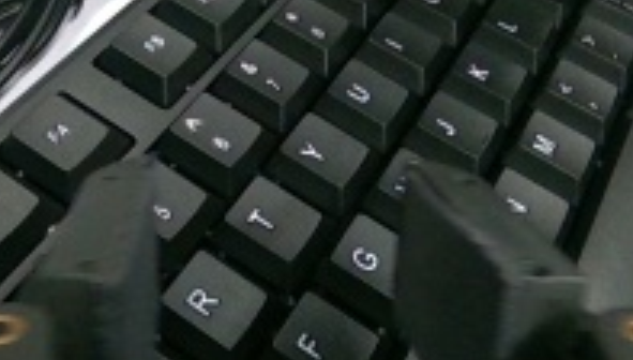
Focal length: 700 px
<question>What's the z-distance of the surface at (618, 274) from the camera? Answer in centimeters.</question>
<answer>13.8</answer>
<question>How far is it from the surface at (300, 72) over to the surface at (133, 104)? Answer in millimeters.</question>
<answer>35</answer>
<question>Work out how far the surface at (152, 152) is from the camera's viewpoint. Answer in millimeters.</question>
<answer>128</answer>
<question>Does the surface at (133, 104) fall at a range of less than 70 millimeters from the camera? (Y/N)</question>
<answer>N</answer>
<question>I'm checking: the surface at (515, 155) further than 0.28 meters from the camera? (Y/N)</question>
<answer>N</answer>
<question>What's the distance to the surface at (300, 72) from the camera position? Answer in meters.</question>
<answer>0.143</answer>
